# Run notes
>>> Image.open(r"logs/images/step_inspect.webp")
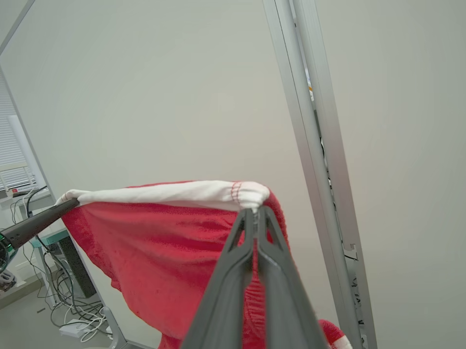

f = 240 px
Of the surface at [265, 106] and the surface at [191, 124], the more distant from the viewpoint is the surface at [191, 124].
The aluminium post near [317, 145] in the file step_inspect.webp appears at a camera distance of 39 cm.
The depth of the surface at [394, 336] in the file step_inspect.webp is 39 cm.
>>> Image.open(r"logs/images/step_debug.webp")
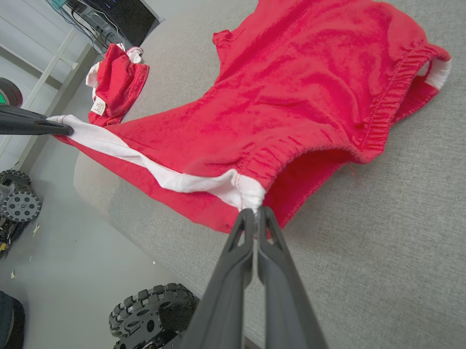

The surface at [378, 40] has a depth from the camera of 17 cm.
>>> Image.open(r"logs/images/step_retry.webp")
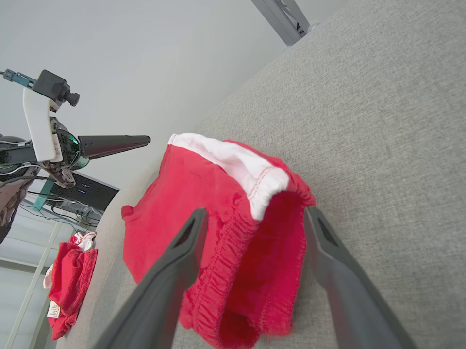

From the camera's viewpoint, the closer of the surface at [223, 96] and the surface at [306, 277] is the surface at [306, 277].
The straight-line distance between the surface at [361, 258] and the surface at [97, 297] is 40 cm.
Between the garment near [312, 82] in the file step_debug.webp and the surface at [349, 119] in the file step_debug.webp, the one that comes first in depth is the surface at [349, 119] in the file step_debug.webp.
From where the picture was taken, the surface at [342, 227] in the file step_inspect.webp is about 40 cm away.
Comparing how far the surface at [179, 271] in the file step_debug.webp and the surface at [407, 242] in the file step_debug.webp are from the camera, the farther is the surface at [179, 271] in the file step_debug.webp.
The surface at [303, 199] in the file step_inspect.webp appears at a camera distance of 42 cm.
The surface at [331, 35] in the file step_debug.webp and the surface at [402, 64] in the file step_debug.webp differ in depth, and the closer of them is the surface at [402, 64] in the file step_debug.webp.
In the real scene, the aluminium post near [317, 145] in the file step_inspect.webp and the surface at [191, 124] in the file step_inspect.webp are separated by 26 cm, point to point.
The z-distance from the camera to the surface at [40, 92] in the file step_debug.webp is 192 cm.
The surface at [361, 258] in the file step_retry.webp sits 11 cm from the camera.
